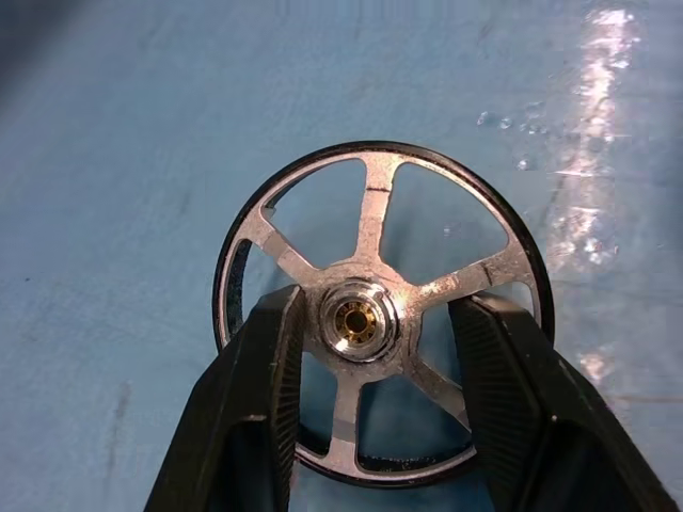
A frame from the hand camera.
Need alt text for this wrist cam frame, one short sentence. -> A metal spoked wheel with a black rim sits between two black gripper fingers over a blue surface.
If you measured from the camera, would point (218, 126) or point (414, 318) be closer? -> point (414, 318)
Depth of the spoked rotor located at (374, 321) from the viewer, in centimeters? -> approx. 9.9 cm
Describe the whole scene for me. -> A silver spoked wheel with a dark outer edge and a brass-coloured center is in the middle of the view, with two black gripper fingers reaching in from the bottom. Behind it is a scuffed blue surface with a bright glare streak and some small clear bubbles or droplets on the right.
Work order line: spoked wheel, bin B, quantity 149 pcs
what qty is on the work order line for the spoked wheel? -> 149 pcs
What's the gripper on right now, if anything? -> Its fingers are around a silver spoked wheel, overlapping it on both sides, though firm contact isn't clear from this view.
